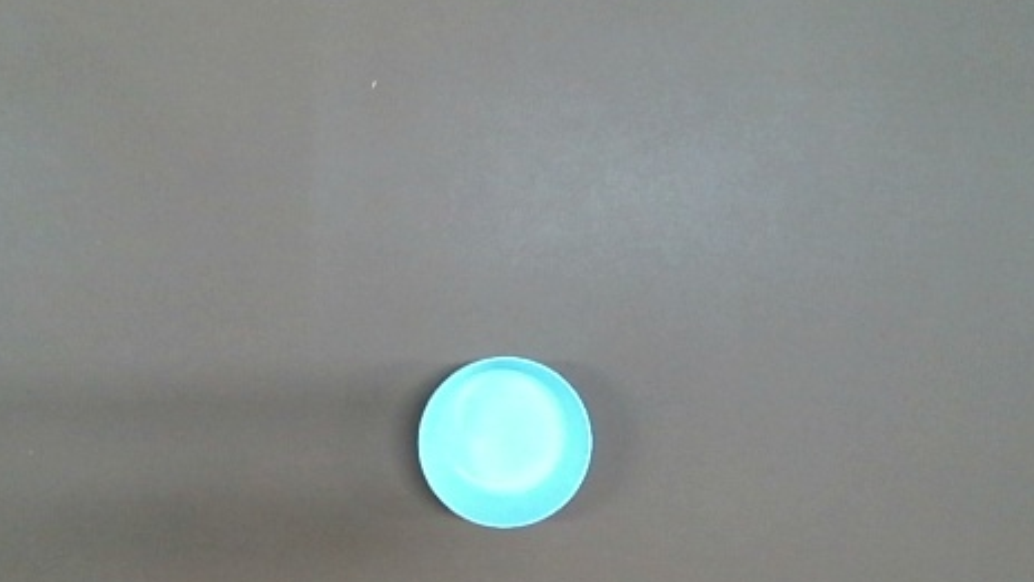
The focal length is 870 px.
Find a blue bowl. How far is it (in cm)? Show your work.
Location: (506, 431)
Opposite edges: (420, 442), (591, 442)
Size in pixels = 591 - 420 = 171 px
True size ≈ 12.2 cm
Distance = focal length · true size / size in pixels = 870 · 12.2 / 171 = 62.1 cm
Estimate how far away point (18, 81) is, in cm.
60.3
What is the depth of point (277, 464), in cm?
64.6
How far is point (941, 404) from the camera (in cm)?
62.7
